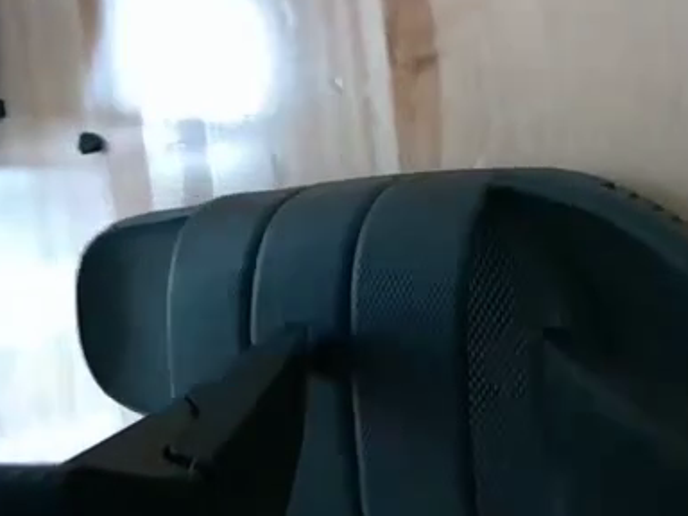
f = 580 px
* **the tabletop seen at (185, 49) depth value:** 22.6 cm.
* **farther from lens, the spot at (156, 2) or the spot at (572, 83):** The spot at (156, 2).
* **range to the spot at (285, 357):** 8.9 cm.
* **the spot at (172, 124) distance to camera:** 23.7 cm.
